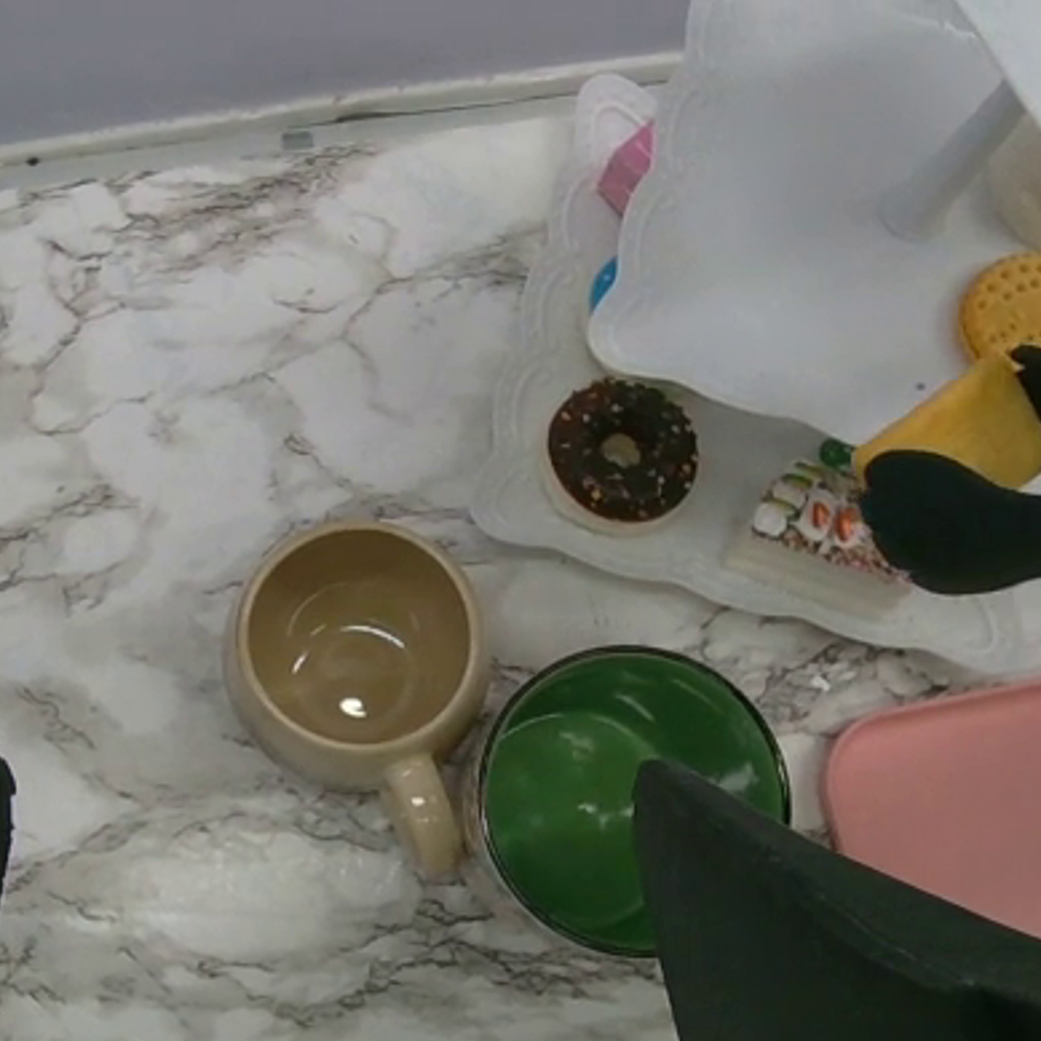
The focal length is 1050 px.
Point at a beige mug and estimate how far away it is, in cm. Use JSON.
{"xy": [354, 665], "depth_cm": 44.3}
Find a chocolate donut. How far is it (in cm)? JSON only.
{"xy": [622, 448], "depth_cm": 45.9}
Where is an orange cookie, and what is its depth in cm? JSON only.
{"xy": [1039, 301], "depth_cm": 35.0}
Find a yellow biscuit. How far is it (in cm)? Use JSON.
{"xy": [980, 421], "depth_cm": 28.1}
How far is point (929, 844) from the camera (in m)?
0.445
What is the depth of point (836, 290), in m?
0.355
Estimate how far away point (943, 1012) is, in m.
0.070
